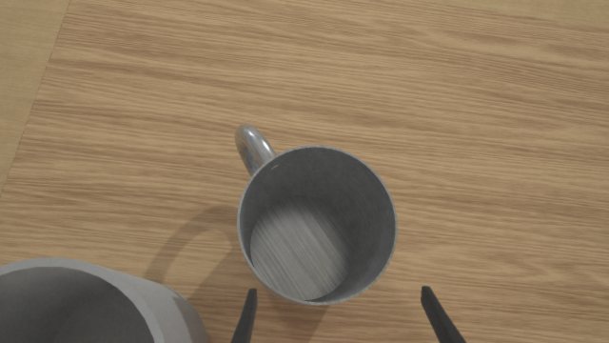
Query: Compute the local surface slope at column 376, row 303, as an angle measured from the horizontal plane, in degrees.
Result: 0°
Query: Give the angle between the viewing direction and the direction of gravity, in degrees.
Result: 20°
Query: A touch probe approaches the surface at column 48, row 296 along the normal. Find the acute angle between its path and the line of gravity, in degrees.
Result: 90°
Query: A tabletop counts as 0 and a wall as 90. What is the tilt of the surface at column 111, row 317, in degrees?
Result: 0°
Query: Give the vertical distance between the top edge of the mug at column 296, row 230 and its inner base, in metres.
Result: 0.07 m
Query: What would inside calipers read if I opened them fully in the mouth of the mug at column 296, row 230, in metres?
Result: 0.07 m
